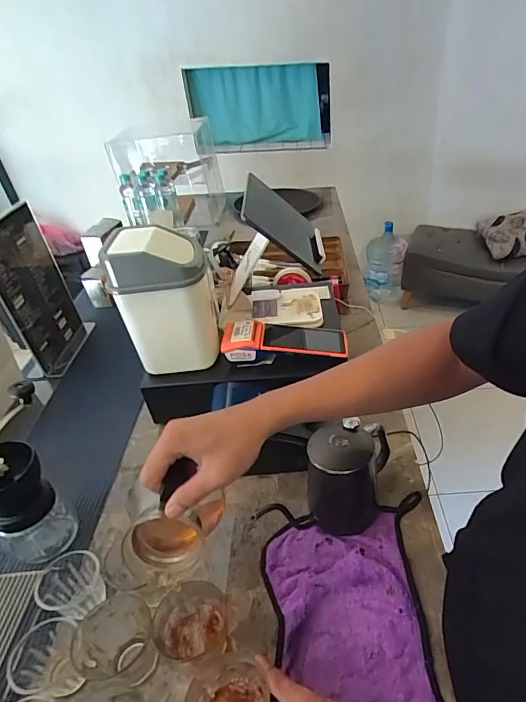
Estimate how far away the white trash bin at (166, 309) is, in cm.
69.8
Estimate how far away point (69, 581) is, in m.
0.492
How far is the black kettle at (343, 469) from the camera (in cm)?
59.5
